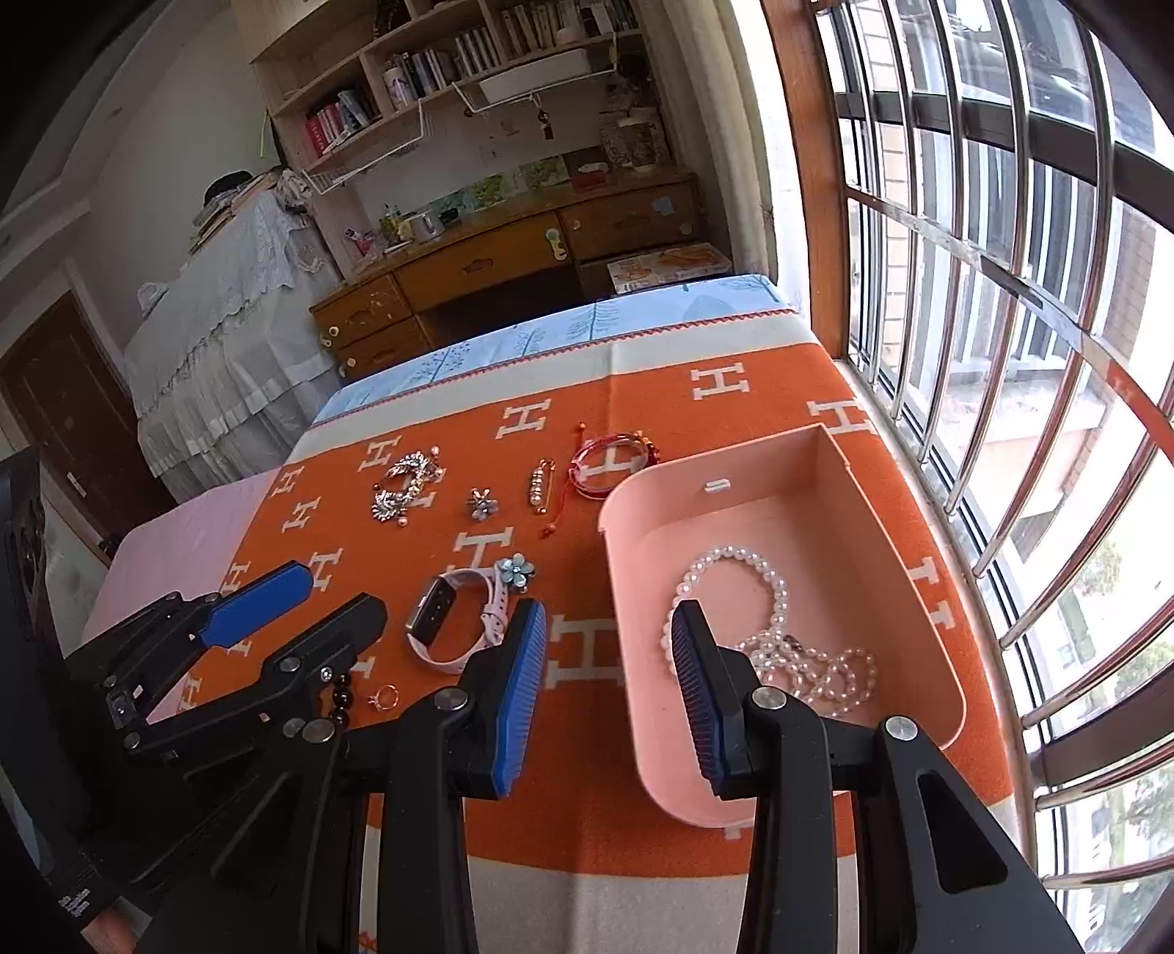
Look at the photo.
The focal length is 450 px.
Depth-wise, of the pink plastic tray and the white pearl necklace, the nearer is the white pearl necklace.
